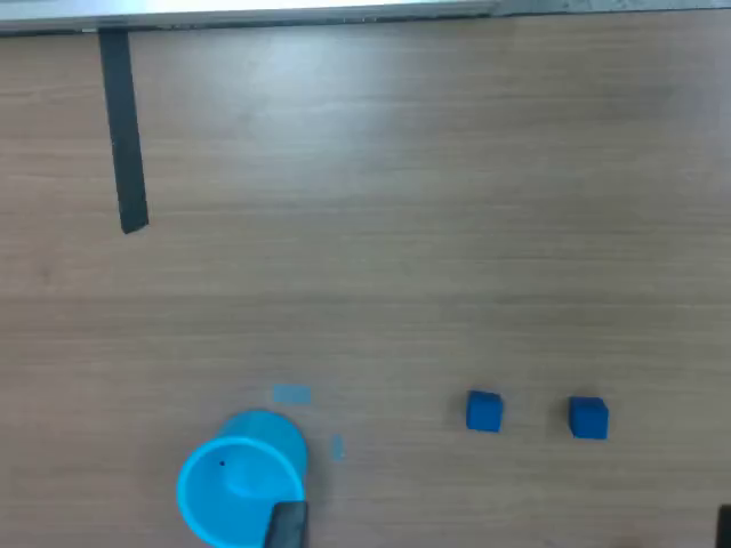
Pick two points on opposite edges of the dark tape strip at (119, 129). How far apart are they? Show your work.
Actual span ≈ 2.3 cm
Opposite edges: (109, 131), (138, 128)
Span in pixels = sqrt((138 - 109)^2 + (131 - 128)^2) = 29 px
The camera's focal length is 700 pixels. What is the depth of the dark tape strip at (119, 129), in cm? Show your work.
Depth = focal length * actual span / span in pixels = 700 * 2.3 / 29 = 55.5 cm
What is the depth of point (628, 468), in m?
0.59
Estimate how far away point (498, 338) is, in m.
0.58
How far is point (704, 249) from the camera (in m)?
0.55
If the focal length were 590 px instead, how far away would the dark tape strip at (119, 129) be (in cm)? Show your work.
Depth = focal length * actual span / span in pixels = 590 * 2.3 / 29 = 46.8 cm
